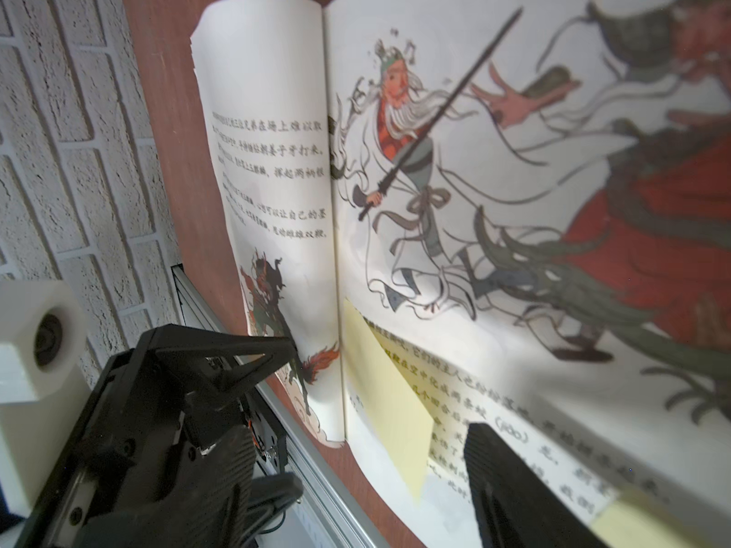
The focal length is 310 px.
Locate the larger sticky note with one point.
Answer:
(387, 416)

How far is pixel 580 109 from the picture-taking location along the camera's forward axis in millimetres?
71

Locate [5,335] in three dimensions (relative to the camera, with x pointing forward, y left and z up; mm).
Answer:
(100, 118, -19)

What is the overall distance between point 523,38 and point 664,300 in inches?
2.61

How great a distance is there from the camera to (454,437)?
132 millimetres

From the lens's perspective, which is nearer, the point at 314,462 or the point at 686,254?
the point at 686,254

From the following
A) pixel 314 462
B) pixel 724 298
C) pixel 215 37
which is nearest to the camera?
pixel 724 298

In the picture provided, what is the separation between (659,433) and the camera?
7.9 centimetres

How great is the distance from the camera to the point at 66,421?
14.0 centimetres

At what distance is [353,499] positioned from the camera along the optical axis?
24.2 cm

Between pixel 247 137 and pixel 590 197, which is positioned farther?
pixel 247 137

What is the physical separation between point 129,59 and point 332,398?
564 millimetres

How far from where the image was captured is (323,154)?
0.440ft

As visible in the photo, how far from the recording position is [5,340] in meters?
0.098

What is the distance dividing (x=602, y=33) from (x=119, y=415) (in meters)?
0.217

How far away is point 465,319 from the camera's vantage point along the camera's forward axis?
11.0 centimetres

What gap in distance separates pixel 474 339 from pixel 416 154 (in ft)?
0.210

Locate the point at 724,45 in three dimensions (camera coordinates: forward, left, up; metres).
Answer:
(0.054, -0.064, 0.038)
